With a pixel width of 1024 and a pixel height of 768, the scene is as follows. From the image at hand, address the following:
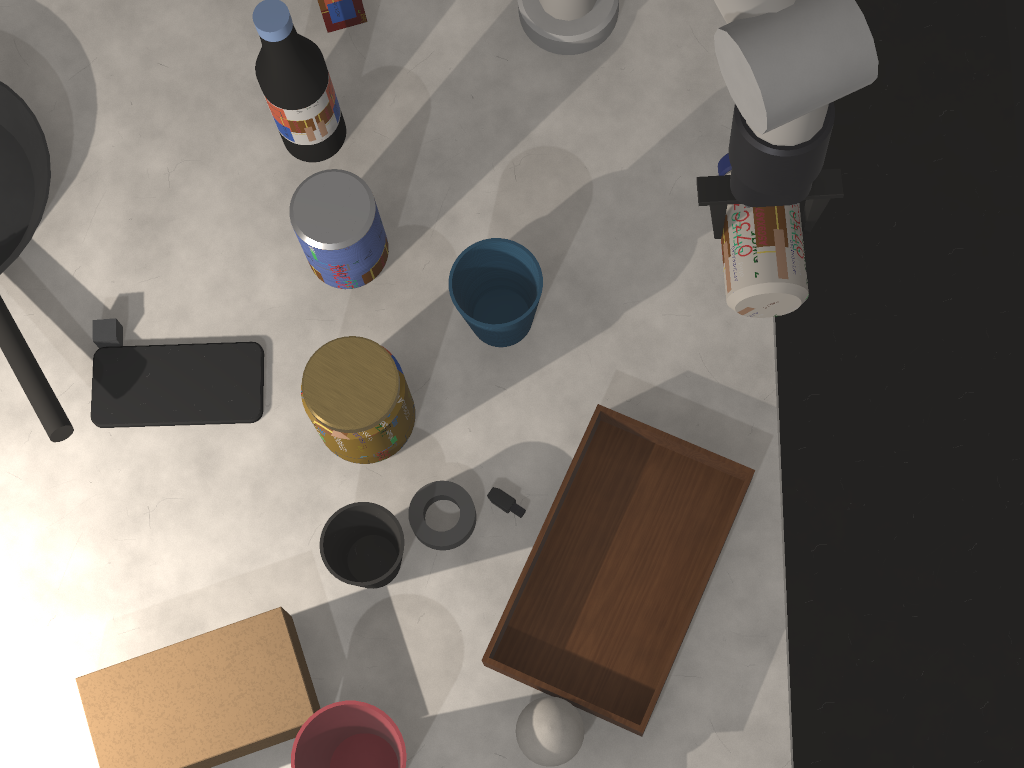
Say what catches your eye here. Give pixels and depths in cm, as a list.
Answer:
- phone [177,385]: 161.8 cm
- block [107,333]: 161.8 cm

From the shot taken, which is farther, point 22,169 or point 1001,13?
point 1001,13

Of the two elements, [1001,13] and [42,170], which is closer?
[42,170]

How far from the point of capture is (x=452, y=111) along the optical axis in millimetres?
1688

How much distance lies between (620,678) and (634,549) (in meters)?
0.111

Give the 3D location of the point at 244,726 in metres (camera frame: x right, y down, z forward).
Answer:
(-0.218, 0.279, 1.484)

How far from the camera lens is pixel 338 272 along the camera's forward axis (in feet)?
5.239

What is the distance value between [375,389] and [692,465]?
28.9cm

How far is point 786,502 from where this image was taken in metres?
2.275

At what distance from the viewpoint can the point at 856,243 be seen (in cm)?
236.5

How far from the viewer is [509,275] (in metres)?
1.605

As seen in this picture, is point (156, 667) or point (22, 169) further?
point (22, 169)

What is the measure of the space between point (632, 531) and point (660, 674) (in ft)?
0.409

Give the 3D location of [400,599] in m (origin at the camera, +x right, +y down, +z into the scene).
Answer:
(-0.096, 0.185, 1.564)

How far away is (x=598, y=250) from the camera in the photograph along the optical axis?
164.4 cm

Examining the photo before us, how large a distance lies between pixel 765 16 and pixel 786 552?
1.233m

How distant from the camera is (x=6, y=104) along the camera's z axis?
167.9 centimetres

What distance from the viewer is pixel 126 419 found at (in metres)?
1.612
